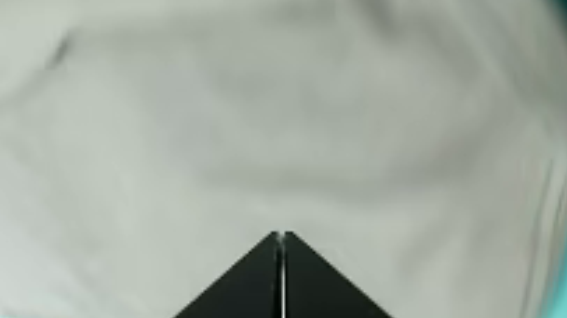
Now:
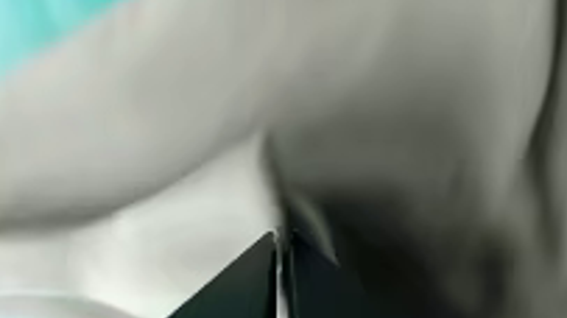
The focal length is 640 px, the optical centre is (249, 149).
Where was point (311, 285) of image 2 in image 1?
on the gripper
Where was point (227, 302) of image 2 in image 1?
on the gripper
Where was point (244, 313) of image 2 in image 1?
on the gripper
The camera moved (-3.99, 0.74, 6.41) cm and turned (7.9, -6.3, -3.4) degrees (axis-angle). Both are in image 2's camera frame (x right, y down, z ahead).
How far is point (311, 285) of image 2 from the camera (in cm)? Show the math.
Match in image 1: it moves with the camera, so can't triangulate
Depth ≈ 15.5 cm
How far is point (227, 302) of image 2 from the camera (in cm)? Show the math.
Match in image 1: it moves with the camera, so can't triangulate
Depth ≈ 14.5 cm
